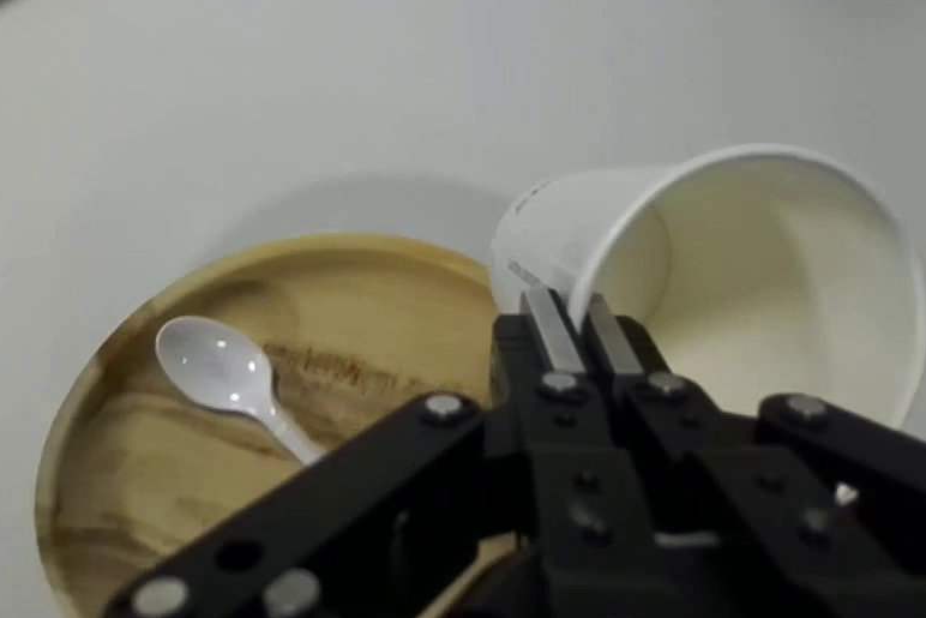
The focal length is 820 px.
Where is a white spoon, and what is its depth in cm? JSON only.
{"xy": [217, 364], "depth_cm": 34.6}
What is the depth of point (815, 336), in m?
0.202
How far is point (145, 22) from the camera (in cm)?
32.6
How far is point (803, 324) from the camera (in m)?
0.204
